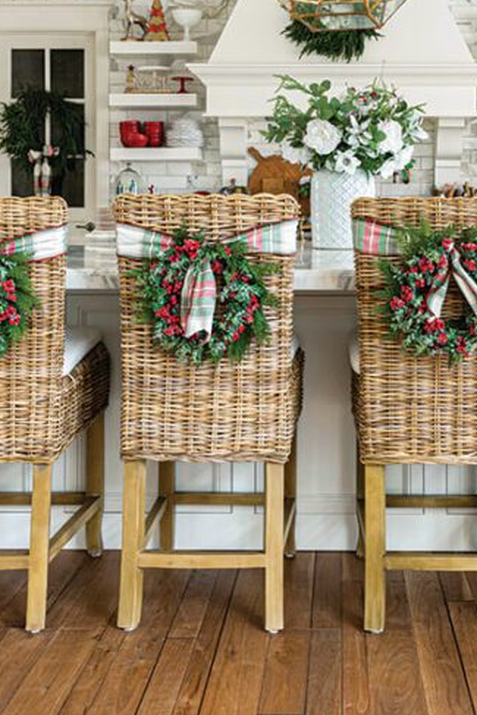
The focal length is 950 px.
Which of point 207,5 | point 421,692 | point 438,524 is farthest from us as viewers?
point 207,5

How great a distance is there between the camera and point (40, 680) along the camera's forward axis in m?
2.32

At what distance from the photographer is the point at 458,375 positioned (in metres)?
2.33

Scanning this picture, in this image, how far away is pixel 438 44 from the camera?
495cm

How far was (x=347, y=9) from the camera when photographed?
10.2ft

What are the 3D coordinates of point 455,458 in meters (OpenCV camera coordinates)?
(0.54, 0.25, 2.37)

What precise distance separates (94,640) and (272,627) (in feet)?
1.43

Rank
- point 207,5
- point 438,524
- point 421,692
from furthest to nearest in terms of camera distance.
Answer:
point 207,5
point 438,524
point 421,692

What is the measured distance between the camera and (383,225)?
2.27 m

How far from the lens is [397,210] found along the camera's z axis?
225 centimetres

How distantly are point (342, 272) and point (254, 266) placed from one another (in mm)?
308

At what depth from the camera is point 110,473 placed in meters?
3.02

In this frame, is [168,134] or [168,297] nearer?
[168,297]

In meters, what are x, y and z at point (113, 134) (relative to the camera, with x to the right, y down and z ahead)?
(-0.76, -1.36, 5.75)

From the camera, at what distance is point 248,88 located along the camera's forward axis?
5.11 m

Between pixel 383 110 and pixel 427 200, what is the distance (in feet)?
2.27

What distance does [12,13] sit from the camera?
18.8ft

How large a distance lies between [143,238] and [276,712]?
3.57 feet

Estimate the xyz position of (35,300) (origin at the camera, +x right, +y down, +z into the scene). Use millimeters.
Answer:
(-491, -147, 2384)

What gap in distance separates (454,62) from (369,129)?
2409 mm

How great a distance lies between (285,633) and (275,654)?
0.11 metres

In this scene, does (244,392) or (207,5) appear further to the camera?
(207,5)
